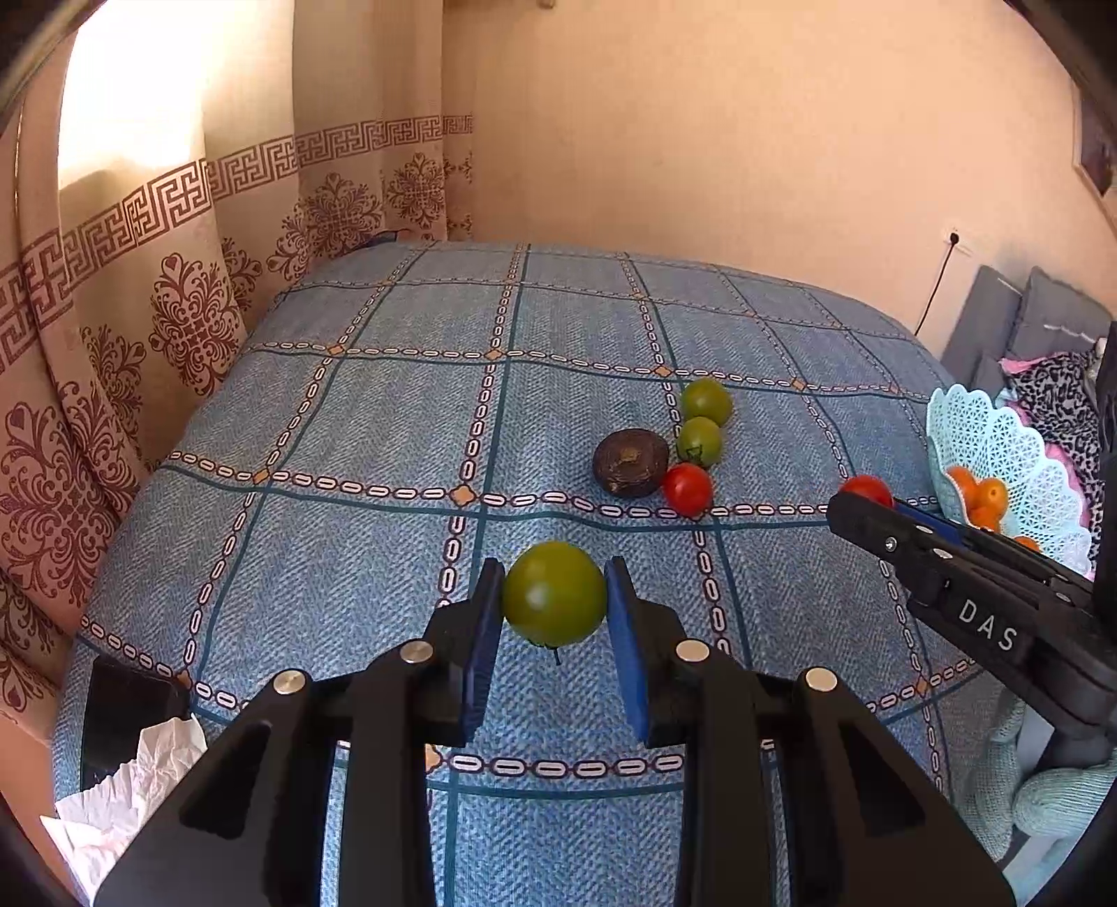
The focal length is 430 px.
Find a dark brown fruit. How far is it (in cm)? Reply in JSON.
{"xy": [630, 461], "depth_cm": 22.1}
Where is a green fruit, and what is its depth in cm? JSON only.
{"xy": [552, 587], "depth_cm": 10.7}
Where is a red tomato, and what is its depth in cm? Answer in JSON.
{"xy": [688, 489], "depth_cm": 21.5}
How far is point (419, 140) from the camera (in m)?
0.561
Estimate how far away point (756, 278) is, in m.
0.509
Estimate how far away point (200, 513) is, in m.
0.188
